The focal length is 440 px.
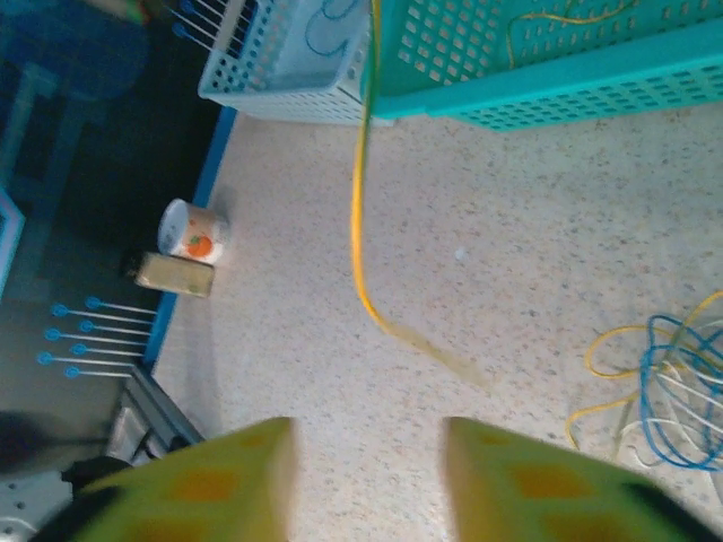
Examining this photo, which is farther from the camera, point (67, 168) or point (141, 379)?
point (141, 379)

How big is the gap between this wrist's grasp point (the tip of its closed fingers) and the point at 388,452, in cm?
26.1

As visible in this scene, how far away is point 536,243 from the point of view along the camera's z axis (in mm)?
291

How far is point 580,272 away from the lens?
267 millimetres

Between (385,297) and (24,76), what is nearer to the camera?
(385,297)

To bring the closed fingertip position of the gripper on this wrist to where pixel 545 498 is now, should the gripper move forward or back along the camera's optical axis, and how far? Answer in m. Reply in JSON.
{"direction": "back", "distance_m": 0.031}

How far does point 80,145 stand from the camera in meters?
0.604

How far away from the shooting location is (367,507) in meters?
0.335

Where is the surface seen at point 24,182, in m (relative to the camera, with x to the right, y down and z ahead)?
(-0.443, -0.122, 0.572)

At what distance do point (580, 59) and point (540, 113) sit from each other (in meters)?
0.089

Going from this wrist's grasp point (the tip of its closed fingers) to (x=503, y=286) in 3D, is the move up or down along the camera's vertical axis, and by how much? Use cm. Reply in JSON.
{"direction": "up", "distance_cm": 2.7}

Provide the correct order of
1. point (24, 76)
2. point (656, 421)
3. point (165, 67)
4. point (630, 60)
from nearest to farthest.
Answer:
point (630, 60) < point (656, 421) < point (24, 76) < point (165, 67)

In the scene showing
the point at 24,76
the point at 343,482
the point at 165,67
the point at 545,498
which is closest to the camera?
the point at 545,498

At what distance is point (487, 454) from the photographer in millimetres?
73

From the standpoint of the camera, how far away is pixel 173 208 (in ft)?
1.896

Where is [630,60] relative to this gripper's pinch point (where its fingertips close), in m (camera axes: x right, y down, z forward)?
(0.102, -0.117, 0.075)

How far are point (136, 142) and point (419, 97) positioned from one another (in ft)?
1.819

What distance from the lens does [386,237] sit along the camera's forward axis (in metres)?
0.385

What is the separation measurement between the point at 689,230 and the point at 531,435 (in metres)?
0.144

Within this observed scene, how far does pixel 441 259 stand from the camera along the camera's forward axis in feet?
1.118

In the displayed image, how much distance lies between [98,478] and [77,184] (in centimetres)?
40.7

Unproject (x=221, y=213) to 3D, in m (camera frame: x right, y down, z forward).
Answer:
(-0.196, -0.086, 0.614)

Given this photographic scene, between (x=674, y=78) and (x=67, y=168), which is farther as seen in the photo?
(x=67, y=168)

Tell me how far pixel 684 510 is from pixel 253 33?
638mm

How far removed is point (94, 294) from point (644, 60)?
2.345ft

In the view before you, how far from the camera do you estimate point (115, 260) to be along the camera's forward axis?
664 millimetres

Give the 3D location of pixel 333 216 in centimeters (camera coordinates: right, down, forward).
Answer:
(-2.9, -5.9, 44.3)
